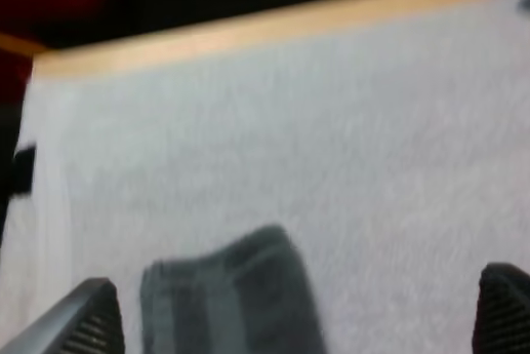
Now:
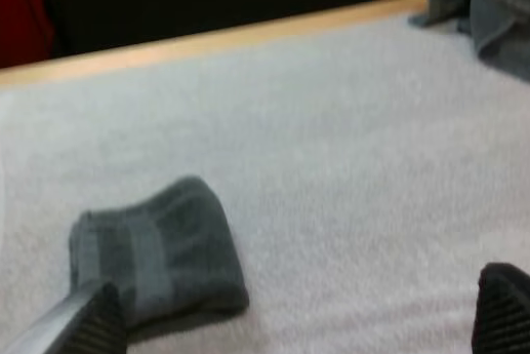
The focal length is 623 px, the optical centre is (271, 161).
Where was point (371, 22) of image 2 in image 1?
[475, 3]
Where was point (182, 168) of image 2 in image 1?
[260, 203]
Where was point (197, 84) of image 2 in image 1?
[273, 84]
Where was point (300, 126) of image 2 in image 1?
[391, 150]
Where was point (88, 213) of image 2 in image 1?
[160, 265]
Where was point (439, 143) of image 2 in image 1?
out of view
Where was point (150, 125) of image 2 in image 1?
[222, 139]
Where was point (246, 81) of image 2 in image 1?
[328, 83]
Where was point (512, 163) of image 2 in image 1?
out of view
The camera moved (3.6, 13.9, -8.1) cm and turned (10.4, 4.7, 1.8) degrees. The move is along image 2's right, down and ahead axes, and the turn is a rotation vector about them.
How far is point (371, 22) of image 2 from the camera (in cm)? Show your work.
Match in image 1: (475, 3)
Lens distortion: small
With the camera's turn undone = (475, 3) rotated by (-10.4, -4.7, -1.8) degrees = (412, 116)
Parallax in y = 116 - 22 = 94 px
Pixels from centre = 116 - 161 = -45 px
Depth = (focal length * move down - pixels from centre * move ahead) / parallax = (623 * 13.9 - (-45) * (-8.1)) / 94 = (8659.7 - 364.5) / 94 = 8295.2 / 94 = 88.2 cm
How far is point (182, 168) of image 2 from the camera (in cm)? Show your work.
Match in image 1: (260, 203)
Lens distortion: small
With the camera's turn undone = (260, 203) rotated by (-10.4, -4.7, -1.8) degrees = (211, 321)
Parallax in y = 321 - 168 = 153 px
Pixels from centre = 321 - 161 = 160 px
Depth = (focal length * move down - pixels from centre * move ahead) / parallax = (623 * 13.9 - 160 * (-8.1)) / 153 = (8659.7 - (-1296)) / 153 = 9955.7 / 153 = 65.1 cm
